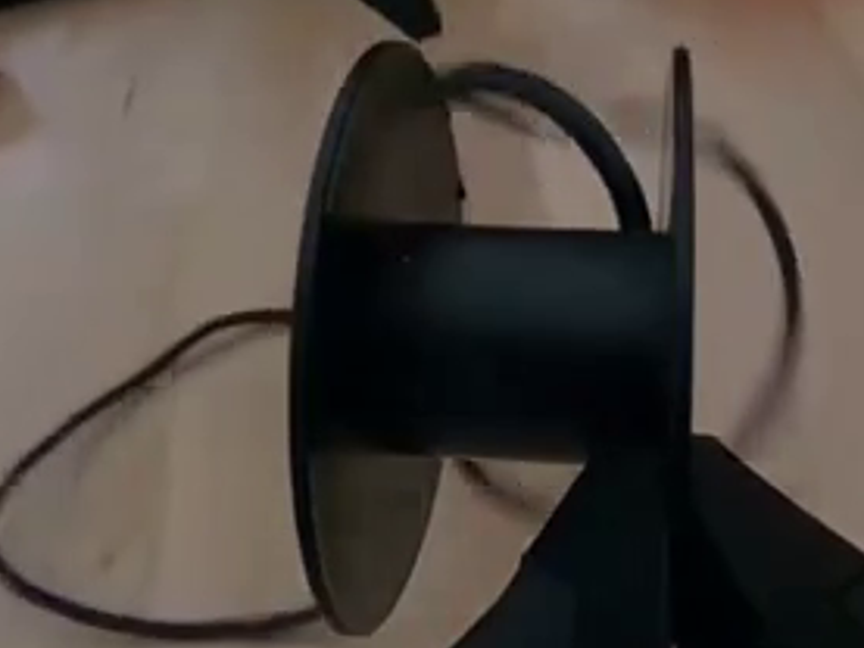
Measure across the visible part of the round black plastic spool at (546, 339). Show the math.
Physical size ≈ 4.2 cm
Edges: (294, 339), (690, 339)
Size in the image = 690 − 294 = 396 px
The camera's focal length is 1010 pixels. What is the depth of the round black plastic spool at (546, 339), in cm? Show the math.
Depth = focal length × physical size / size in the image = 1010 × 4.2 / 396 = 10.7 cm
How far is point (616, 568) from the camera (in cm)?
7.4
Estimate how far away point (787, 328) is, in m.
0.305
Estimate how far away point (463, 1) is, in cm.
45.7
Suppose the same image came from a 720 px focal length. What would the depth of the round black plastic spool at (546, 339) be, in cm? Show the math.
Depth = focal length × physical size / size in the image = 720 × 4.2 / 396 = 7.6 cm
